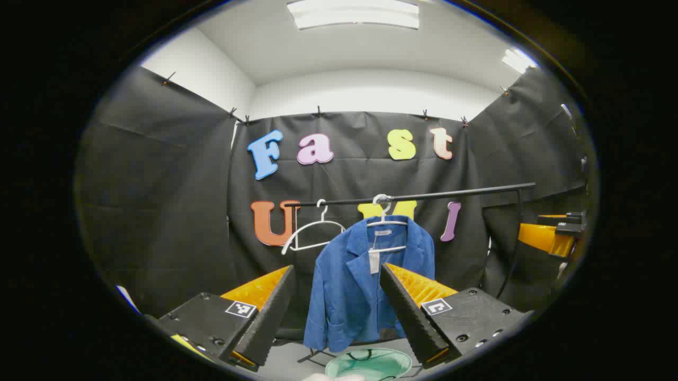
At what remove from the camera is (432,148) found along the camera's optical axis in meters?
0.899

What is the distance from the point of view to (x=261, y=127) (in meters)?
0.955

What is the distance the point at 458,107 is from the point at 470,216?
1.294 m

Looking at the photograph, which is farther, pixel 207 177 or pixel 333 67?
pixel 333 67

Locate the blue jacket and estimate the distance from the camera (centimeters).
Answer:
(365,286), 38.0 centimeters

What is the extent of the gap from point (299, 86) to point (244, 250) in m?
1.826

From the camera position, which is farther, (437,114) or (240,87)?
(240,87)

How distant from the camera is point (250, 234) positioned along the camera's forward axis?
0.828m

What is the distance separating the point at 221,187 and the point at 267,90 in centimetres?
151.6

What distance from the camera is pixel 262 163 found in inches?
35.70

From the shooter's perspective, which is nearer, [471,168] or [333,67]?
[471,168]

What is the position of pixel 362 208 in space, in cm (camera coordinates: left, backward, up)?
(-11.7, -84.4, -8.8)

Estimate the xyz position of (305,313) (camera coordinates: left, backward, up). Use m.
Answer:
(0.201, -0.758, -0.826)

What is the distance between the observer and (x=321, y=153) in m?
0.926

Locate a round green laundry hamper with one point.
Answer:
(368, 364)

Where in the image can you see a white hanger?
[382, 200]

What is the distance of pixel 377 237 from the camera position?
18.23 inches

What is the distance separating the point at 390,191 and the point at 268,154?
0.736 meters

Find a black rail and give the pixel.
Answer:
(424, 196)

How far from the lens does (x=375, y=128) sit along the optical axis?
955 millimetres

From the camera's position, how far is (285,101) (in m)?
1.450
